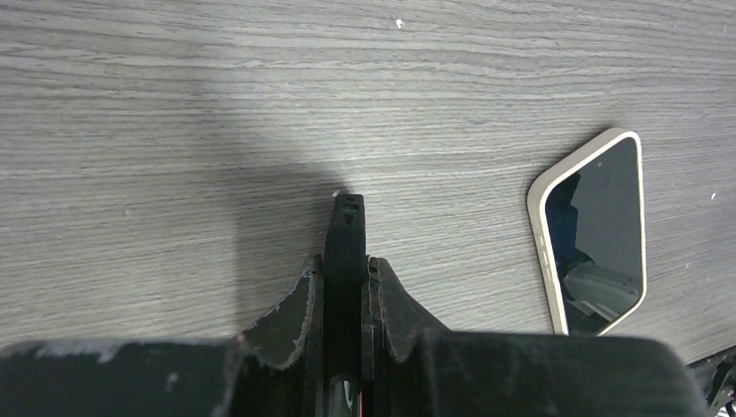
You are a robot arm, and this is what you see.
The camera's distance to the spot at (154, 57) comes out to 13.7 centimetres.
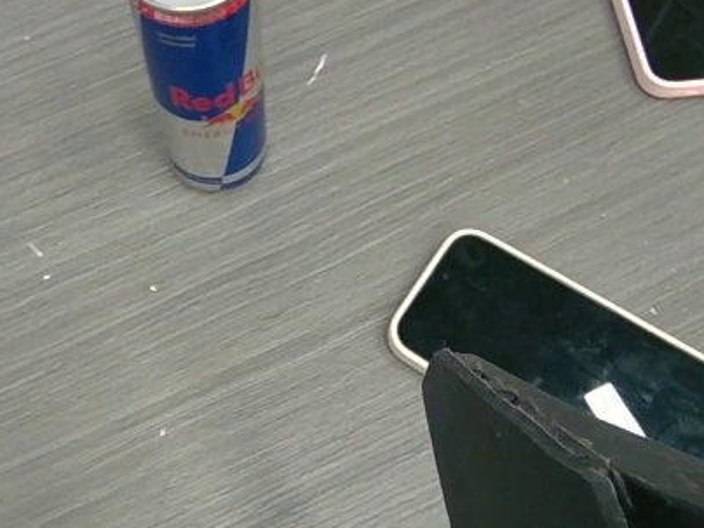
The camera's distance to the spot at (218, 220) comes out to 38.7 centimetres.
